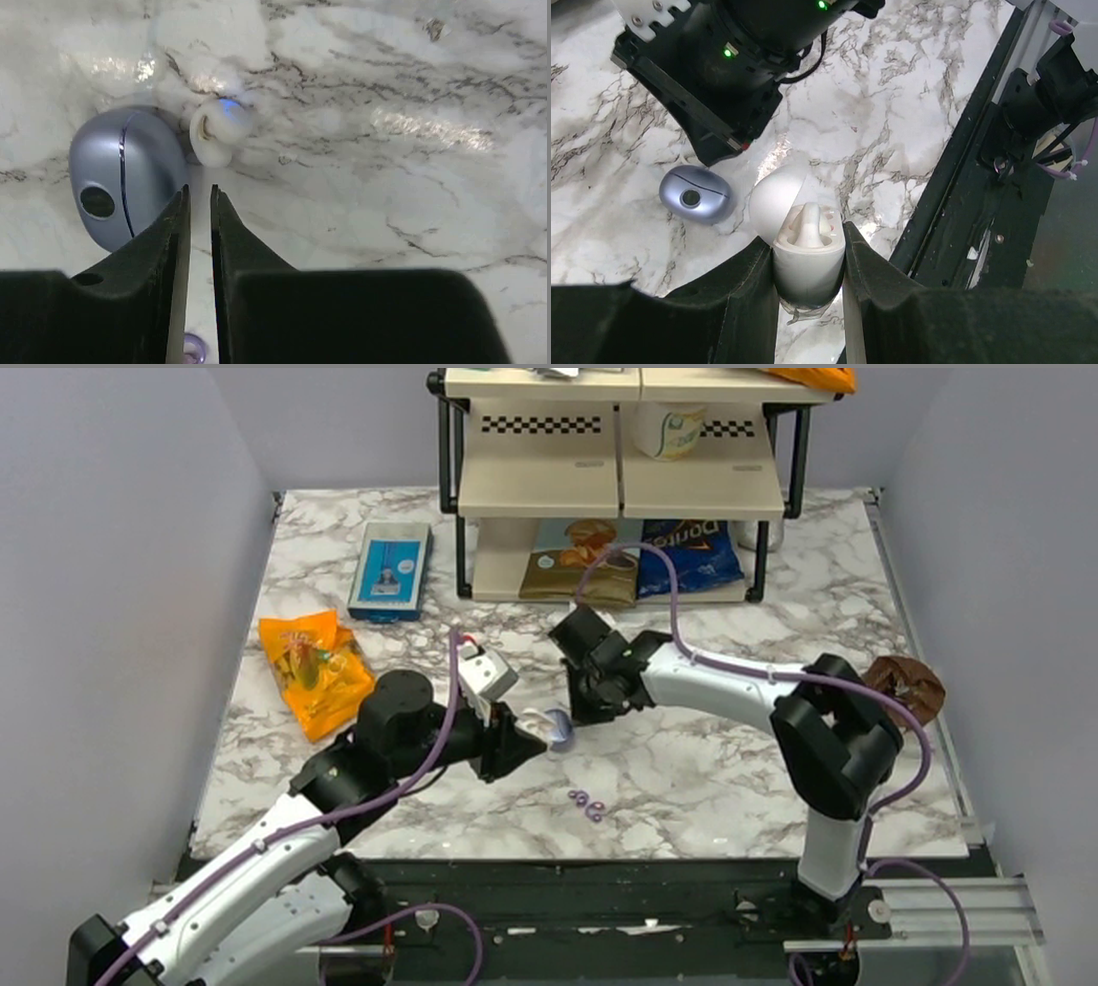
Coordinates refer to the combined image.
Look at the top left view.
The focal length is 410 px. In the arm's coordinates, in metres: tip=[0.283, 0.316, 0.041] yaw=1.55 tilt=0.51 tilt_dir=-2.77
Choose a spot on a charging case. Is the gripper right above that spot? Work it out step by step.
Charging case: pixel (127, 177)
Spot straight below the gripper: (216, 169)
Offset right in the picture ~ -0.027 m
Offset up in the picture ~ 0.008 m
Picture right, in the arm's axes = (cos(yaw), sin(yaw)) = (cos(1.55), sin(1.55)) = (0.021, 1.000)
Picture up, in the arm's axes = (-sin(yaw), cos(yaw)) = (-1.000, 0.021)
Move = offset right * picture right + offset up * picture up = -0.027 * (0.021, 1.000) + 0.008 * (-1.000, 0.021) = (-0.009, -0.027) m
New position = tip + move = (0.283, 0.316) + (-0.009, -0.027) = (0.274, 0.289) m
Distance to move = sqrt((-0.009)**2 + (-0.027)**2) = 0.028 m
Lined up (within 0.02 m)? 0.028 >= 0.02, so no
